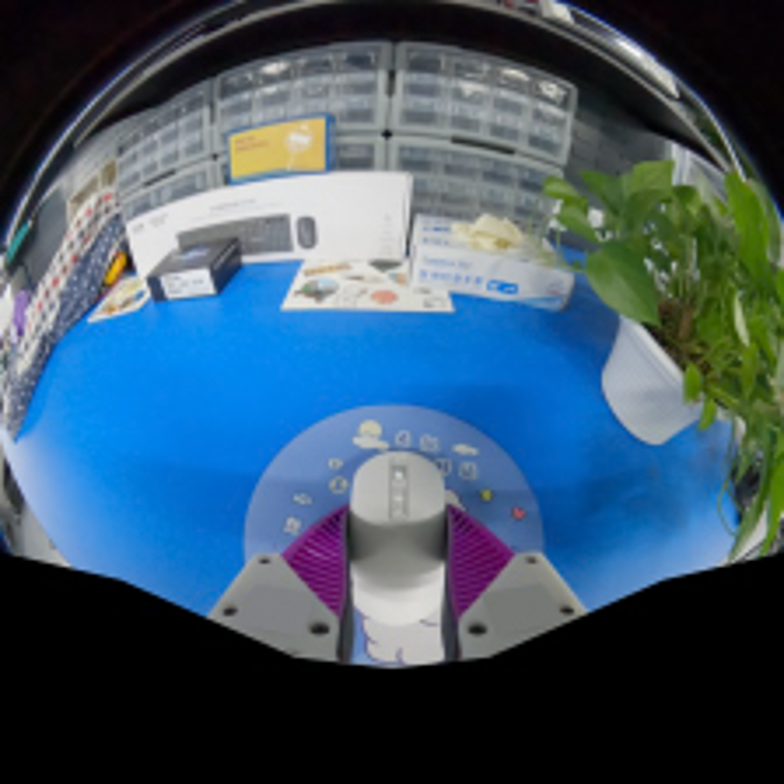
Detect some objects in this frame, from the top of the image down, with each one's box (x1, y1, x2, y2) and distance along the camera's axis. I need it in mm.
- clear plastic drawer cabinet: [388, 136, 564, 234]; 382 mm
- clear plastic drawer cabinet: [217, 136, 388, 186]; 344 mm
- white keyboard box: [126, 172, 413, 276]; 371 mm
- small black box: [147, 238, 242, 301]; 332 mm
- sticker sheet: [284, 259, 455, 312]; 382 mm

